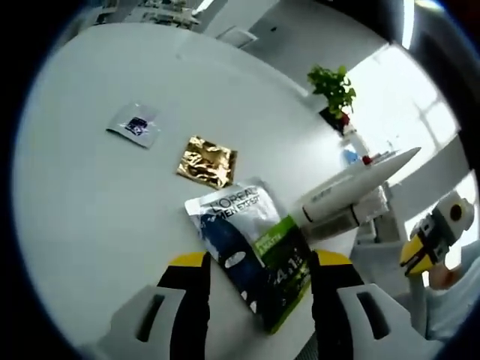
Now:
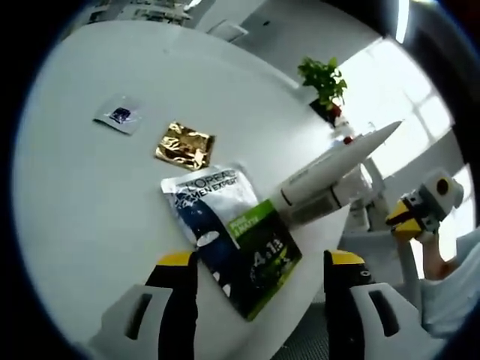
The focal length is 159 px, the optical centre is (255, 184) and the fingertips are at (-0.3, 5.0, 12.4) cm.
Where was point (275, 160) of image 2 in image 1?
[293, 173]
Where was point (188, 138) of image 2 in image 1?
[210, 153]
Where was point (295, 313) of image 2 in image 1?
[309, 323]
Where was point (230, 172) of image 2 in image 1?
[253, 189]
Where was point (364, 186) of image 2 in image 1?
[381, 206]
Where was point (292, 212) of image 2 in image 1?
[312, 228]
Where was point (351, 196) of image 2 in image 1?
[368, 214]
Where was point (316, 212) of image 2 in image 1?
[334, 228]
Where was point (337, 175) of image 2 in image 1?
[358, 196]
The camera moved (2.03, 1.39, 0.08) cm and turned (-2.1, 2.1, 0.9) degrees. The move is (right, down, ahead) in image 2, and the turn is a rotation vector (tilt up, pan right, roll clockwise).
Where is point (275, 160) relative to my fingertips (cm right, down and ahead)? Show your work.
In image 1: (293, 173)
Lens distortion: small
Without the rotation = (293, 173) rotated by (2.1, -2.1, -0.9) degrees = (287, 167)
Disparity in x = 287 - 275 = 12 px
Pixels from centre = 287 - 255 = 32 px
Depth = (focal length * move right - pixels from centre * move ahead) / disparity = (159 * 2.03 - 32 * 0.08) / 12 = (322.77 - 2.56) / 12 = 320.21 / 12 = 26.7 cm
Right of the camera: about 3.5 cm
Down from the camera: about -4.2 cm
Offset = (right, down, depth) - fingertips = (3.5, -4.2, 26.7) - (-0.3, 5.0, 12.4) = (3.8, -9.2, 14.3) cm
Between the fingers? no
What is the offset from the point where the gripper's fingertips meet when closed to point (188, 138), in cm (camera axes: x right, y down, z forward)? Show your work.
In image 1: (210, 153)
Lens distortion: too large to triangulate
Depth by eye: about 17.3 cm
Right of the camera: about -8.0 cm
Down from the camera: about -5.6 cm
Offset = (right, down, depth) - fingertips = (-8.0, -5.6, 17.3) - (-0.3, 5.0, 12.4) = (-7.7, -10.6, 4.9) cm
Between the fingers? no
